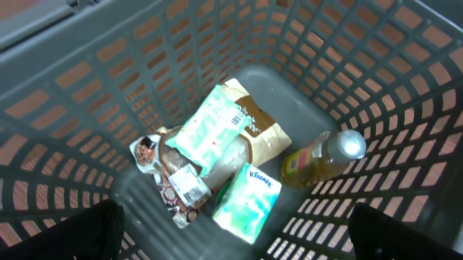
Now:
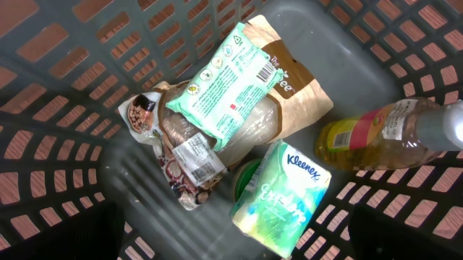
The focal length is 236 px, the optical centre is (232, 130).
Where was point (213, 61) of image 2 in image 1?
[198, 112]
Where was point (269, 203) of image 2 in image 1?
[239, 205]
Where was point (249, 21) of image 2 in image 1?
[225, 83]
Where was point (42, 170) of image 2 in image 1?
[76, 189]
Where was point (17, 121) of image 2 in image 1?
[68, 152]
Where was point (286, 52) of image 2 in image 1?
[253, 104]
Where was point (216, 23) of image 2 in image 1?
[201, 86]
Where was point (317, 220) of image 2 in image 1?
[284, 230]
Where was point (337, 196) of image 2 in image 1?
[298, 210]
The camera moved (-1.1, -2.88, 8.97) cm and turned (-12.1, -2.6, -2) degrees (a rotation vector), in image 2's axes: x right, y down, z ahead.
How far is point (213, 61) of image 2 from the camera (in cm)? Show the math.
Match in image 1: (198, 112)
Lens distortion: small
With the camera's turn undone = (198, 112) rotated by (12.1, 2.6, 2) degrees = (209, 59)
Shift in x = 209 - 213 = -4 px, too small to triangulate
Depth by eye ≈ 23.5 cm
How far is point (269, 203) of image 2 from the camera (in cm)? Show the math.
Match in image 1: (239, 205)
Lens distortion: small
With the camera's turn undone = (239, 205) rotated by (12.1, 2.6, 2) degrees = (248, 153)
Shift in y = 153 - 203 = -50 px
Pixels from centre = 153 - 130 = 23 px
Depth = (focal length · move down - pixels from centre · move ahead) / shift = (236 · (-2.88) - 23 · 8.97) / (-50) = (-679.68 - 206.31) / (-50) = -885.99 / (-50) = 17.7 cm
